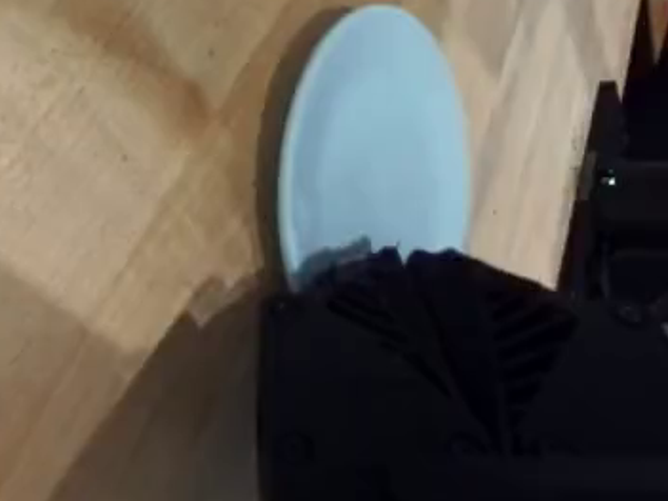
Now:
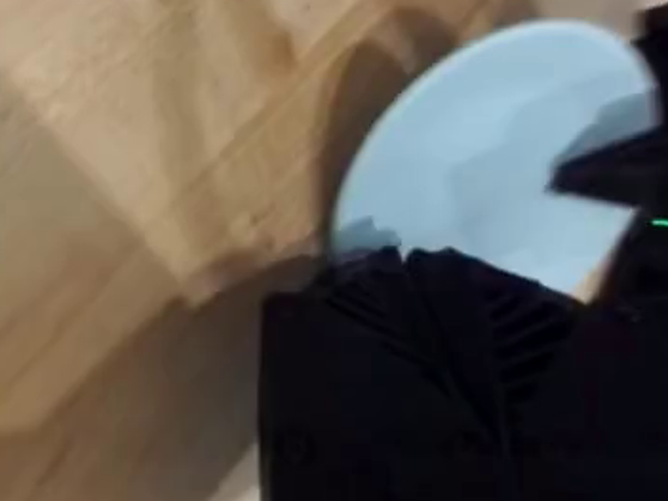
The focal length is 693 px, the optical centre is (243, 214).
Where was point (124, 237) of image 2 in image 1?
[52, 352]
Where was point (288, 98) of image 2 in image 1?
[209, 154]
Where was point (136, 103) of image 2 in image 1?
[37, 204]
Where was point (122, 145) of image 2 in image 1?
[30, 253]
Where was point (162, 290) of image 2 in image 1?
[108, 396]
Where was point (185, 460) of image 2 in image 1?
out of view
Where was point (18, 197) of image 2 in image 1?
out of view
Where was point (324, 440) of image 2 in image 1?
on the gripper
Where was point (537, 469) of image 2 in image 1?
on the gripper
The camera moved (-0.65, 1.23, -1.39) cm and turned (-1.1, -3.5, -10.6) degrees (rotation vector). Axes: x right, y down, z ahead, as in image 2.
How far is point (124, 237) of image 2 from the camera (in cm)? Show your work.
Match in image 1: (52, 352)
Lens distortion: small
Without the rotation = (52, 352) rotated by (1.1, 3.5, 10.6) degrees = (77, 303)
Disparity in y = 303 - 237 = 66 px
Pixels from centre = 303 - 214 = 89 px
Depth = (focal length * move down - pixels from centre * move ahead) / disparity = (693 * 1.23 - 89 * (-1.39)) / 66 = (852.39 - (-123.71)) / 66 = 976.1 / 66 = 14.8 cm
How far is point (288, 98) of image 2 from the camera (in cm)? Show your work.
Match in image 1: (209, 154)
Lens distortion: small
Without the rotation = (209, 154) rotated by (1.1, 3.5, 10.6) degrees = (264, 139)
Disparity in y = 139 - 98 = 41 px
Pixels from centre = 139 - 214 = -75 px
Depth = (focal length * move down - pixels from centre * move ahead) / disparity = (693 * 1.23 - (-75) * (-1.39)) / 41 = (852.39 - 104.25) / 41 = 748.14 / 41 = 18.2 cm
